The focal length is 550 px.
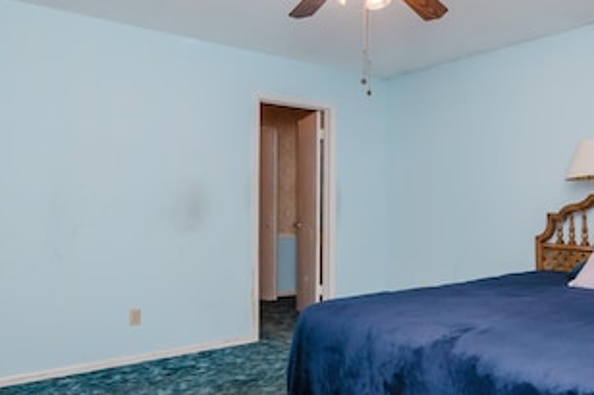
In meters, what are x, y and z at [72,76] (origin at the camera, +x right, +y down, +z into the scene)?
(-1.44, -0.78, 4.09)

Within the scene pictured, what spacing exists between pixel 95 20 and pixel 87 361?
7.65ft

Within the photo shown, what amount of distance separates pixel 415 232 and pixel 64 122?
291cm

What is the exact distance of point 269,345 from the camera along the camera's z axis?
4542mm

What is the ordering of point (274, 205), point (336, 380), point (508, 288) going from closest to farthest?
point (336, 380)
point (508, 288)
point (274, 205)

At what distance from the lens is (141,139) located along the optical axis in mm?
4304

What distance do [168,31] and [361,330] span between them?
3.05 m

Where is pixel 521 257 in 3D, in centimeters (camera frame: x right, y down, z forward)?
(174, 46, 403)

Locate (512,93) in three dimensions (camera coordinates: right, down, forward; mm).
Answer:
(1684, -807, 4199)

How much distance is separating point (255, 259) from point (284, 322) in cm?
113

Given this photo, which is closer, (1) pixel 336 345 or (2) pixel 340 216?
(1) pixel 336 345

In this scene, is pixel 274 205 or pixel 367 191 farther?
pixel 274 205

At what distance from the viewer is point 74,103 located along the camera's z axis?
4086mm

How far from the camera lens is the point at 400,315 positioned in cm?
221

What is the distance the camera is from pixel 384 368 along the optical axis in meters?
1.98

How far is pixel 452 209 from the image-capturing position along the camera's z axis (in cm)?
468

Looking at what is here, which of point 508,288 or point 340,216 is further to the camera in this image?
point 340,216

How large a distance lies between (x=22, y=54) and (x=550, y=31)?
3503 mm

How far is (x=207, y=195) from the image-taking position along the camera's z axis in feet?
14.9

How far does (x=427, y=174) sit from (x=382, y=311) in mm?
2869

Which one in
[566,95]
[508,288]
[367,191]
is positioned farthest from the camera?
[367,191]

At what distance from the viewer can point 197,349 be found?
4.42 metres

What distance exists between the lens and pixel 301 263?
18.6 ft
